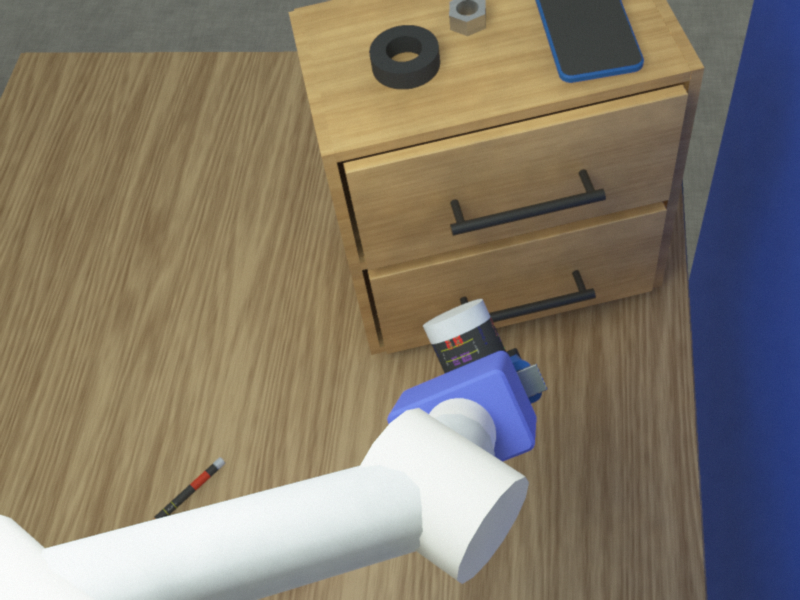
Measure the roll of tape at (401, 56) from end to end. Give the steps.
Physical size ≈ 5.9 cm
Opposite edges: (371, 62), (438, 51)
Apparent size = √((438 − 371)² + (62 − 51)²) = 68 px
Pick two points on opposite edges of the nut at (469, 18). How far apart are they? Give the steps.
Physical size ≈ 3.2 cm
Opposite edges: (449, 18), (485, 18)
Apparent size = 485 − 449 = 36 px
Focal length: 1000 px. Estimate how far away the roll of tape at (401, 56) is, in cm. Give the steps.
Distance from the camera = focal length × physical size ÷ apparent size = 1000 × 5.9 ÷ 68 = 86.8 cm
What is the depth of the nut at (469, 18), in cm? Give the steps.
Distance from the camera = focal length × physical size ÷ apparent size = 1000 × 3.2 ÷ 36 = 88.9 cm
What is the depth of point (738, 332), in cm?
128.4
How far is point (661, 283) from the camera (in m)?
1.113
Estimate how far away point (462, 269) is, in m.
0.992
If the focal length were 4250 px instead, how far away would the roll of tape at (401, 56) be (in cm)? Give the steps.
Distance from the camera = focal length × physical size ÷ apparent size = 4250 × 5.9 ÷ 68 = 368.8 cm
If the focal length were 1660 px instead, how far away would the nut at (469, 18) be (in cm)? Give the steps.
Distance from the camera = focal length × physical size ÷ apparent size = 1660 × 3.2 ÷ 36 = 147.6 cm
